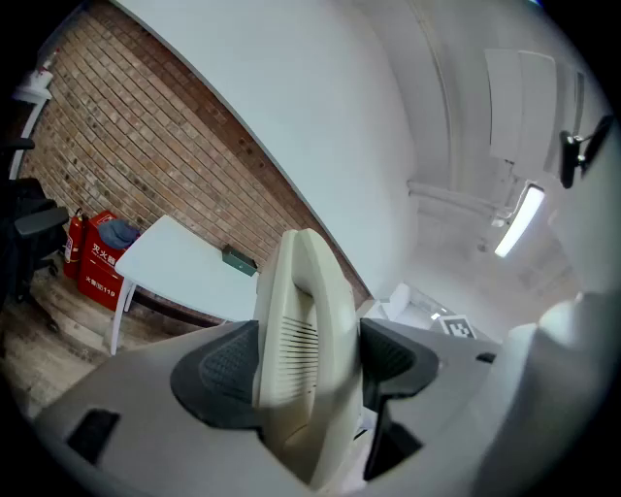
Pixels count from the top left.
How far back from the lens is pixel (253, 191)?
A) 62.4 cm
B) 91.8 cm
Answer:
B
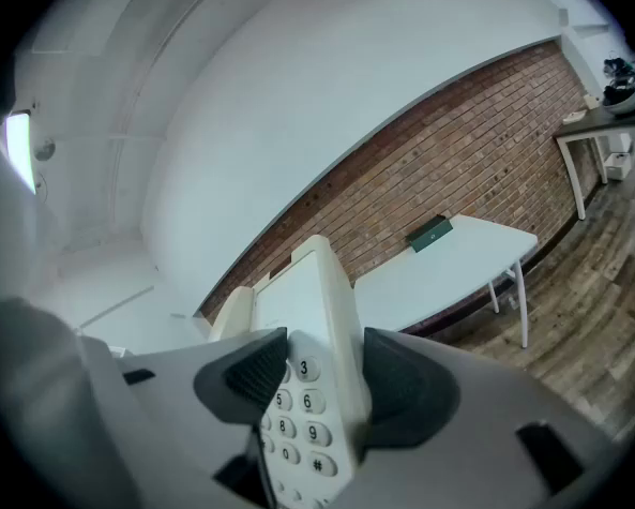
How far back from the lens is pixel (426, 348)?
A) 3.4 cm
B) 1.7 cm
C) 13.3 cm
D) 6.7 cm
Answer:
D
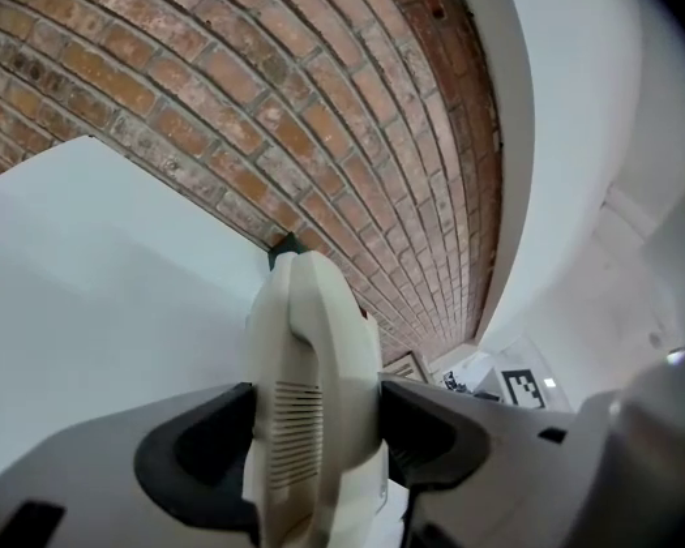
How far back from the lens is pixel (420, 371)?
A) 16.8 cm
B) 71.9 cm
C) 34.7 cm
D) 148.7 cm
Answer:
D
